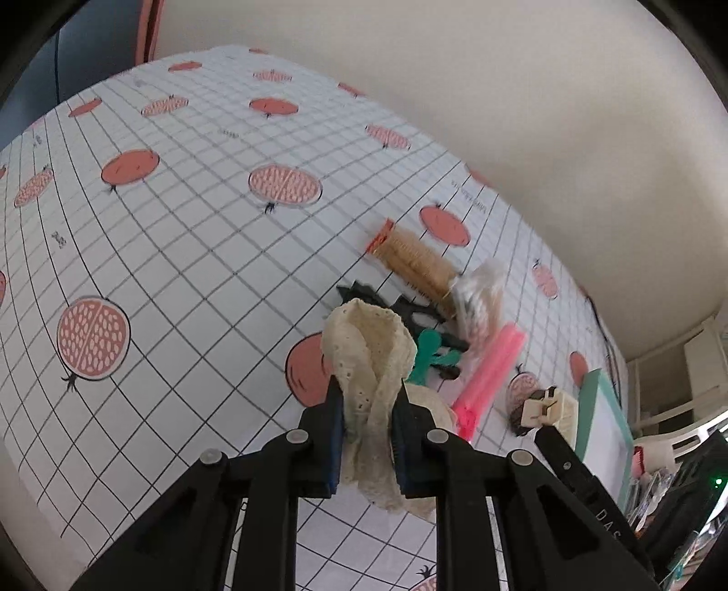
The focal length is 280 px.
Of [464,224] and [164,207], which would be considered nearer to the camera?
[164,207]

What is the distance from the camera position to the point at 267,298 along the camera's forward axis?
0.619 feet

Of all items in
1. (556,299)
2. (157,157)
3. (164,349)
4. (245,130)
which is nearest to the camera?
(164,349)

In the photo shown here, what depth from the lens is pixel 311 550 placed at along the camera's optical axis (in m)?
0.126

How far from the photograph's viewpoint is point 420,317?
20.8 cm

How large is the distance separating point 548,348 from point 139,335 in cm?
41.4

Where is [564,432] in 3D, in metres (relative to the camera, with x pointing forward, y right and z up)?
(0.154, 0.151, -0.089)

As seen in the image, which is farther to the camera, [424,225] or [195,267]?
[424,225]

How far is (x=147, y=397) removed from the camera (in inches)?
5.07

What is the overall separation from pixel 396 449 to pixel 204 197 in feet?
0.787

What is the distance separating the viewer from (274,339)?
17.9cm

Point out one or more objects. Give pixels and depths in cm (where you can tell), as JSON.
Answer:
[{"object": "cream lace scrunchie", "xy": [366, 359]}, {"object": "brown comb", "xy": [417, 264], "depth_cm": 22.7}]

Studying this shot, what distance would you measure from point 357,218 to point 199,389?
199 mm

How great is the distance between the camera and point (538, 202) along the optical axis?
45.2 centimetres

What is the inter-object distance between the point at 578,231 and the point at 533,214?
106 mm

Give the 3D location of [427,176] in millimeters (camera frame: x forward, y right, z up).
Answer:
(345, 90, 188)

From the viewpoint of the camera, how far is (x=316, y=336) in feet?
0.629

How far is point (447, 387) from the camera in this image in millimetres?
215
